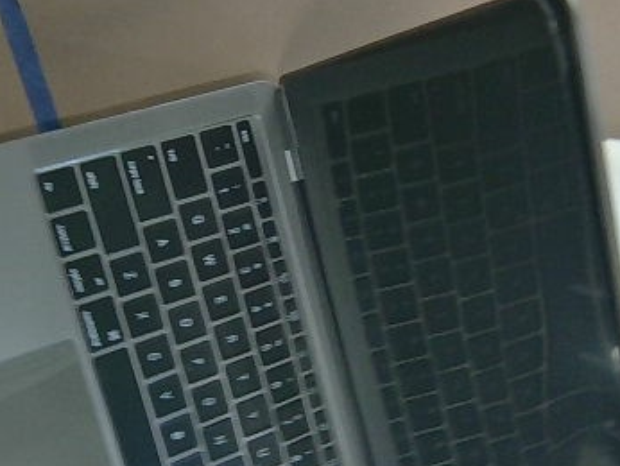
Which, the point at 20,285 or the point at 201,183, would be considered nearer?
the point at 20,285

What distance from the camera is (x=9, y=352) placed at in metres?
0.34

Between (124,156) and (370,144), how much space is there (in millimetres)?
111

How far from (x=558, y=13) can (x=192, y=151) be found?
0.679ft

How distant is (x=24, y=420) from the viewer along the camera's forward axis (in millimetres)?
342

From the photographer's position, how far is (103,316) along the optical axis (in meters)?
0.36

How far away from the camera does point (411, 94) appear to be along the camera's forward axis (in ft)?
0.91

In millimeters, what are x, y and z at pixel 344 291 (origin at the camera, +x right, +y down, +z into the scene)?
(16, 27, 386)

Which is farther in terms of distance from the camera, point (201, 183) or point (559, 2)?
point (201, 183)

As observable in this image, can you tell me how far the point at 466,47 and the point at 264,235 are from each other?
17.5 cm

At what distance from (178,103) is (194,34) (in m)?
0.03

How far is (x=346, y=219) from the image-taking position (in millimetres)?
362

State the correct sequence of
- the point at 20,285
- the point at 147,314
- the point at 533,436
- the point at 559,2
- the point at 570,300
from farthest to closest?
the point at 147,314 → the point at 20,285 → the point at 533,436 → the point at 570,300 → the point at 559,2

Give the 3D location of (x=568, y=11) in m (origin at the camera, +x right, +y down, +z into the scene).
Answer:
(0.058, -0.050, 0.196)

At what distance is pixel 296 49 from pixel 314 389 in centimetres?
16.4

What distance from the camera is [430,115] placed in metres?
0.27

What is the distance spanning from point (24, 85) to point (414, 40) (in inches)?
6.71

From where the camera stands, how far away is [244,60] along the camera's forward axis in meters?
0.39

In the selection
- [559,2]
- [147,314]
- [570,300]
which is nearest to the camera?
[559,2]

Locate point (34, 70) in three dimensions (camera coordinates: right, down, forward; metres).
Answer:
(-0.115, -0.068, 0.343)

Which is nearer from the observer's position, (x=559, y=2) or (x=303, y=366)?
(x=559, y=2)

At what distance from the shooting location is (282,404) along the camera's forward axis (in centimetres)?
39.9

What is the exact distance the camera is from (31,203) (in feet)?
1.12
